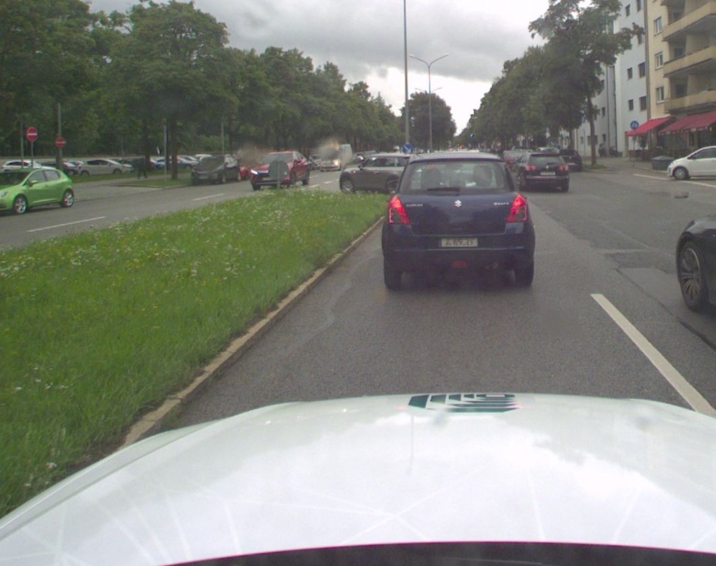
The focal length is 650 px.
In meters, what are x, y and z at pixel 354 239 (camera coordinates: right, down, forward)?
(-0.02, -0.68, 10.45)

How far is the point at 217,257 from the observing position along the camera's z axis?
27.0ft

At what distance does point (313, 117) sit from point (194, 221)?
53.0 metres

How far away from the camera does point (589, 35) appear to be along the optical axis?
120ft

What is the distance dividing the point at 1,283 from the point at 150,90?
3523 centimetres

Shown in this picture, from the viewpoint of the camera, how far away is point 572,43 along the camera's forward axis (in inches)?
1454

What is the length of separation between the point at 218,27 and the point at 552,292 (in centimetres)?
3752

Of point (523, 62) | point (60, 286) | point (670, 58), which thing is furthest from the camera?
point (523, 62)

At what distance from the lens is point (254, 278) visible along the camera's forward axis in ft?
21.9

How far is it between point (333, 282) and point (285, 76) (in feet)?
171

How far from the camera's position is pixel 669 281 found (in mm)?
6900

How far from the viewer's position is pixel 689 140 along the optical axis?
42842 millimetres

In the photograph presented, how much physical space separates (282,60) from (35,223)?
4235 centimetres

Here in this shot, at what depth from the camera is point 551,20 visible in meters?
36.4

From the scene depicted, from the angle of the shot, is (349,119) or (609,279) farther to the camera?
(349,119)

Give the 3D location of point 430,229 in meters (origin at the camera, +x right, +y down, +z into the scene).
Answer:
(0.78, -0.55, 6.88)

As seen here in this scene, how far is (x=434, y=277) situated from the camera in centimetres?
693

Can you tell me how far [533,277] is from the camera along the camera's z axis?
6.95 m

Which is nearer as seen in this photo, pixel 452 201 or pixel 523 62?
pixel 452 201

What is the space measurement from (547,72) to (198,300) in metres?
37.7

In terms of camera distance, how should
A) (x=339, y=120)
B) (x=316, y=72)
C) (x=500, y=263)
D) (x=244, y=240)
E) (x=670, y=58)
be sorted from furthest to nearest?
(x=339, y=120)
(x=316, y=72)
(x=670, y=58)
(x=244, y=240)
(x=500, y=263)

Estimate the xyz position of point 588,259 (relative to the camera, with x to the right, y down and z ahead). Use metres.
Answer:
(3.09, -0.27, 8.47)

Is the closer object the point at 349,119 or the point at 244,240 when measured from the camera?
the point at 244,240
